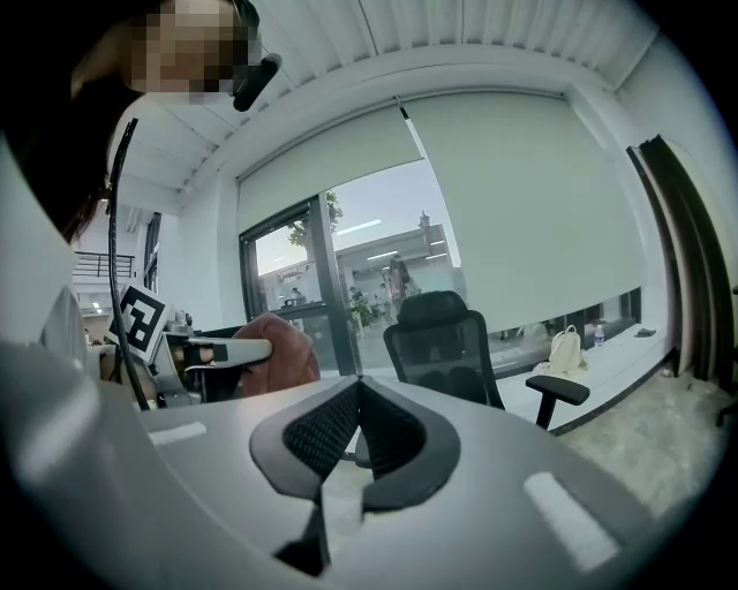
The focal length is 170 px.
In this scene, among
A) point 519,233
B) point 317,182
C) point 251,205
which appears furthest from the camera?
point 251,205

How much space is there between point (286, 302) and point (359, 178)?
1150 millimetres

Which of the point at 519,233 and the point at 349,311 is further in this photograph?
the point at 349,311

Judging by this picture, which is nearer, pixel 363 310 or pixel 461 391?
pixel 461 391

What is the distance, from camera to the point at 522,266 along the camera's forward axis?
2.649ft

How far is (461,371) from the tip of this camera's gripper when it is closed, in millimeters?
838

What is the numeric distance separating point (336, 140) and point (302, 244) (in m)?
0.922

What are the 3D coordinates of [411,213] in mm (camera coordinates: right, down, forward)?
(301, -508, 1079)

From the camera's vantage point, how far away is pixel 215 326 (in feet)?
4.093

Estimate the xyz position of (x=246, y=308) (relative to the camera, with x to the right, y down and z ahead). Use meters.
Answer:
(-1.136, 0.170, 1.467)

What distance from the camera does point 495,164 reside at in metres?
0.828

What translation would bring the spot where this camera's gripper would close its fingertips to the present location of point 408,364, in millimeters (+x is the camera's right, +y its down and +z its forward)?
(220, 315, 702)

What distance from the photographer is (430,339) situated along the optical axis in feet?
2.734

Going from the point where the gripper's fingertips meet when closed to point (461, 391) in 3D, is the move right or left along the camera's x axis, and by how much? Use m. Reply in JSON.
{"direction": "right", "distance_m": 0.446}

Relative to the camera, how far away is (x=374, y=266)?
120.1 centimetres

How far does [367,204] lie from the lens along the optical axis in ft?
3.827

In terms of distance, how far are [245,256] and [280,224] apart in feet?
1.658

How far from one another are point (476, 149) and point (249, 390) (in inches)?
61.47

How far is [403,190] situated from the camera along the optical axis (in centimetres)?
107.5

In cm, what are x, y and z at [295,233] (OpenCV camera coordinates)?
(-58.8, -48.2, 137.3)

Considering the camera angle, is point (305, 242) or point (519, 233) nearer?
point (519, 233)

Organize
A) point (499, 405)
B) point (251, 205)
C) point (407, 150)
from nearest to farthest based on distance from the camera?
point (499, 405)
point (407, 150)
point (251, 205)

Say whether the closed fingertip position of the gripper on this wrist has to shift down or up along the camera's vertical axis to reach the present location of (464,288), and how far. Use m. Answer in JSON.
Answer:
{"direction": "up", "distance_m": 0.064}

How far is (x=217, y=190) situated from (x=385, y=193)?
5.394 feet

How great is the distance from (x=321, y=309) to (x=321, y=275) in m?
0.254

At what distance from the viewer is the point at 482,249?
88.6cm

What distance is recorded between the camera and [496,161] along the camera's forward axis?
82.4 centimetres
